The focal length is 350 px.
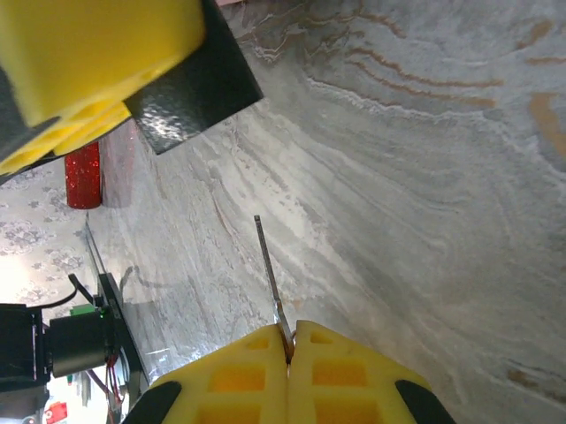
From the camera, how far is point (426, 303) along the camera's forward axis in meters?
0.077

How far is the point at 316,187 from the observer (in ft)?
0.349

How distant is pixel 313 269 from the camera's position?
0.358 feet

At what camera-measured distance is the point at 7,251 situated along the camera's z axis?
1.838ft

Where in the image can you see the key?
(269, 274)

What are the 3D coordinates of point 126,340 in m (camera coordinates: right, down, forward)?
(-0.160, 0.131, 0.347)

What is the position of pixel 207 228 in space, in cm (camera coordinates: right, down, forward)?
(-3.9, 0.9, 17.7)

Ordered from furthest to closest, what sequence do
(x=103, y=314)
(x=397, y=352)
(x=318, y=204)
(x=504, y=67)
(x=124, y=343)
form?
(x=103, y=314) → (x=124, y=343) → (x=318, y=204) → (x=397, y=352) → (x=504, y=67)

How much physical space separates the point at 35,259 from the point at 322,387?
683 mm

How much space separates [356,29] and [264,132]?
1.97 inches

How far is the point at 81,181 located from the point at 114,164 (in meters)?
0.093

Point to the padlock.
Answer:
[199, 87]

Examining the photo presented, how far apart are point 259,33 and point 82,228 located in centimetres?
60.8

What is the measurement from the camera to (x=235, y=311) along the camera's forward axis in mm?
154

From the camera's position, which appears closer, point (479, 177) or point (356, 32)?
point (479, 177)

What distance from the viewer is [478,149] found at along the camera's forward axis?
0.219 feet

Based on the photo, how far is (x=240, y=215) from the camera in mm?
147

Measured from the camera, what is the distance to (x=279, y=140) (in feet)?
0.398

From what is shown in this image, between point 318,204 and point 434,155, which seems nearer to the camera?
point 434,155
